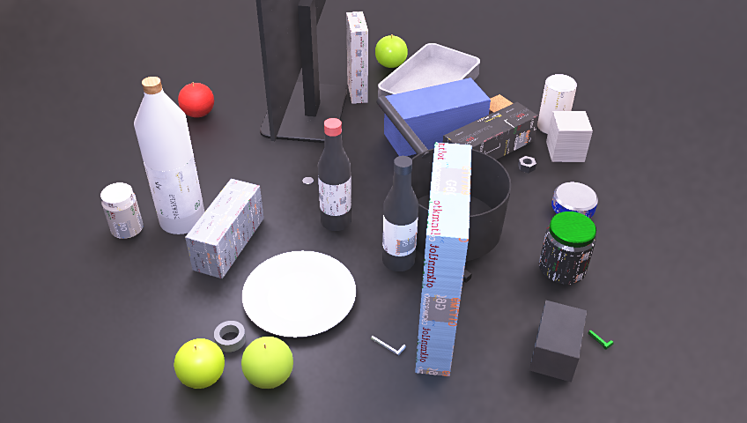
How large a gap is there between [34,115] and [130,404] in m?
0.855

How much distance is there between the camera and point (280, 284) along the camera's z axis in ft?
4.270

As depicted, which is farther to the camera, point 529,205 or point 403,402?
point 529,205

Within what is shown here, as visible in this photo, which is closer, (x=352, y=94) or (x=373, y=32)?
(x=352, y=94)

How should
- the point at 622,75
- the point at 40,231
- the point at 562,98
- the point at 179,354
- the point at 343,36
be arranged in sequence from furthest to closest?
the point at 343,36
the point at 622,75
the point at 562,98
the point at 40,231
the point at 179,354

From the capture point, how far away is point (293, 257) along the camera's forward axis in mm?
1337

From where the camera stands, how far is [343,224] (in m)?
1.401

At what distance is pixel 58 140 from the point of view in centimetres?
160.8

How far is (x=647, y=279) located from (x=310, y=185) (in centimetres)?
67.2

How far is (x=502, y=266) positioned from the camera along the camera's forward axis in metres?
1.343

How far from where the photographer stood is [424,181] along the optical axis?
145.3cm

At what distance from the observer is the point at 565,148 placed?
5.064 ft

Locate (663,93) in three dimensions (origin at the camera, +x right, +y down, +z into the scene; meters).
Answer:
(0.696, -0.282, 1.765)

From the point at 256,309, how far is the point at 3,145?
75.9 centimetres

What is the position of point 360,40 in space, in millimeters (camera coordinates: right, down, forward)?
(-28, -375, 1611)

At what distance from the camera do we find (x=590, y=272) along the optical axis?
4.377 feet

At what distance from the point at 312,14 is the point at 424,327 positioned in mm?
742
